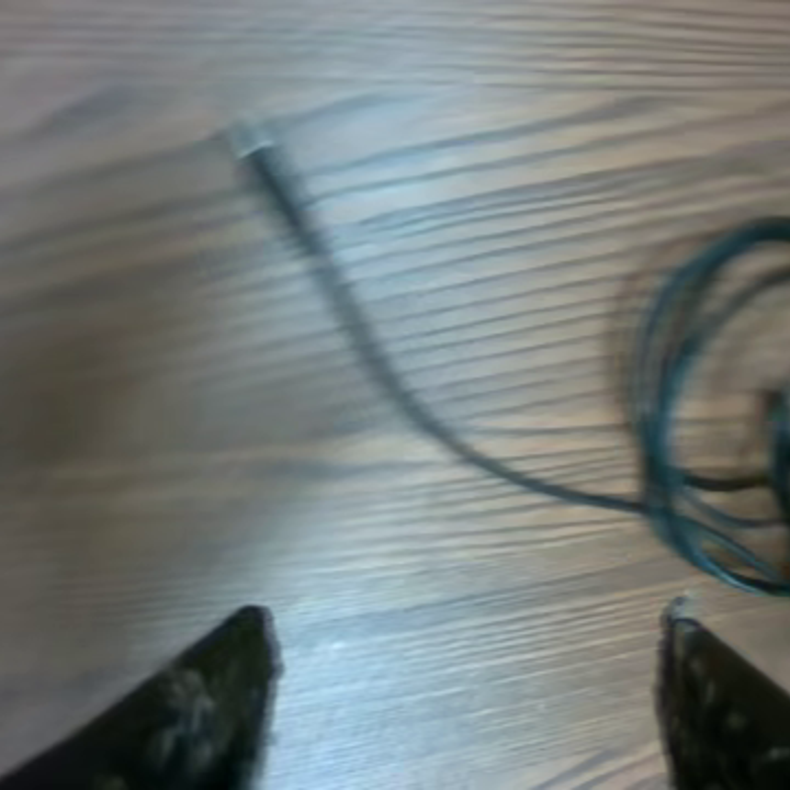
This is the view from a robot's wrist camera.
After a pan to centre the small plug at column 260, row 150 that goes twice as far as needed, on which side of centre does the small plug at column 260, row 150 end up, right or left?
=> Right.
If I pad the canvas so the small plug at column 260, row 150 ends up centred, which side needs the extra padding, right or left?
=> Left.
